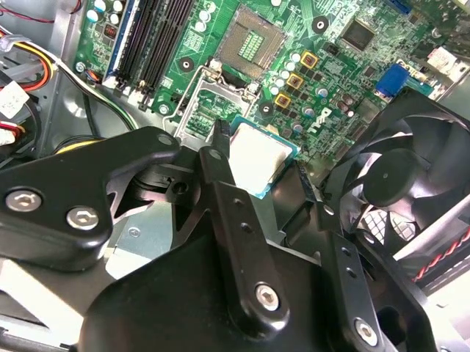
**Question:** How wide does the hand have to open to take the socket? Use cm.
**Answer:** 4.1 centimeters

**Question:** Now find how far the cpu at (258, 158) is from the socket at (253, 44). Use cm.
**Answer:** 11.5 centimeters

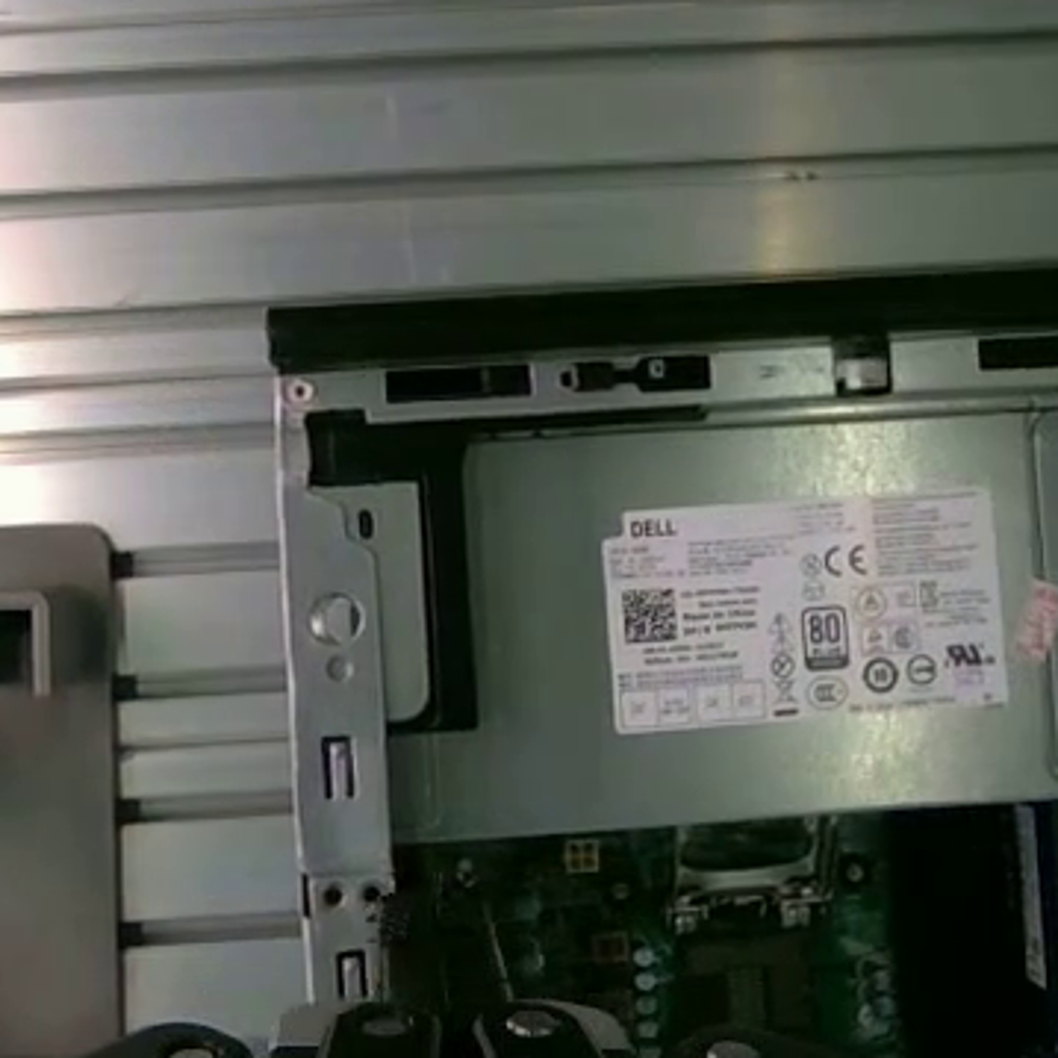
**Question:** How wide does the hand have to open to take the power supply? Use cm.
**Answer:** 7.7 centimeters

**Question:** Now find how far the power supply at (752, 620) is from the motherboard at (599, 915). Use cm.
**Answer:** 17.4 centimeters

